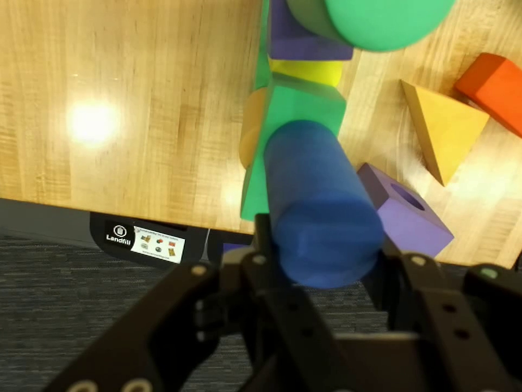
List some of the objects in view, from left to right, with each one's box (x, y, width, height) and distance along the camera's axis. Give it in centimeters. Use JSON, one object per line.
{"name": "green rectangular block", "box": [241, 73, 105, 147], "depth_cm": 19.0}
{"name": "purple block with hole", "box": [267, 0, 86, 61], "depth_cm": 17.8}
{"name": "yellow block", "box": [269, 59, 74, 28], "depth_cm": 21.2}
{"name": "green cylinder block", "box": [287, 0, 168, 51], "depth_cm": 10.5}
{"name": "purple block with hole", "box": [357, 163, 97, 95], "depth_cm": 34.3}
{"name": "yellow triangular block", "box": [402, 81, 87, 105], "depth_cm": 34.6}

